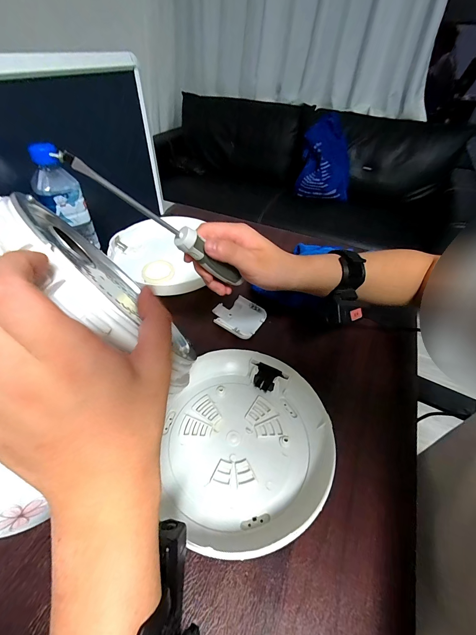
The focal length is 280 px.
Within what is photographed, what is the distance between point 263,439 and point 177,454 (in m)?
0.094

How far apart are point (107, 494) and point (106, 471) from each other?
1.1 cm

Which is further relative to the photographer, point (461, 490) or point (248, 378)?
point (248, 378)

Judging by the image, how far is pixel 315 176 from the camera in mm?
1514

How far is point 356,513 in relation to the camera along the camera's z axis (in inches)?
10.95

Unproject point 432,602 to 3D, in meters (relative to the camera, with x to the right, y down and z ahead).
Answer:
(0.177, 0.260, 0.258)

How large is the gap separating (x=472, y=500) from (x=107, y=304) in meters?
0.330

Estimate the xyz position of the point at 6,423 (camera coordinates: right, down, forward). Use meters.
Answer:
(-0.100, 0.045, 0.121)

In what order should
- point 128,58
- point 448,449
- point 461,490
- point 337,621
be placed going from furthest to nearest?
point 128,58, point 448,449, point 461,490, point 337,621

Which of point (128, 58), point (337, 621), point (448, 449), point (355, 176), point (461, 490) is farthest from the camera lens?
point (355, 176)

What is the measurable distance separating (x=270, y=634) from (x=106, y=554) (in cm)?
18.3

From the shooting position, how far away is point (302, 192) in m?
1.579

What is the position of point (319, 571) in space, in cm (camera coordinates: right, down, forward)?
(7.1, 22.1, 24.6)

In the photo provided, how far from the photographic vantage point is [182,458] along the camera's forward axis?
29.7 cm

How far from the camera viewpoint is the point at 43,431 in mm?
123

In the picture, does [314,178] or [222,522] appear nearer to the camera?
[222,522]

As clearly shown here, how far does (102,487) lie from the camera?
0.441 ft

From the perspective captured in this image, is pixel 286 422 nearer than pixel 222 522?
No

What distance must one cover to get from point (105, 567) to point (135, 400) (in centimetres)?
7.3

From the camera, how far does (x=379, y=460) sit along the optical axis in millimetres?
323

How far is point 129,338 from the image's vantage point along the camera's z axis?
17.3 centimetres

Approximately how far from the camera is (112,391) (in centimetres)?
13.4

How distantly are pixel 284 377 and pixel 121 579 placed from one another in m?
0.255
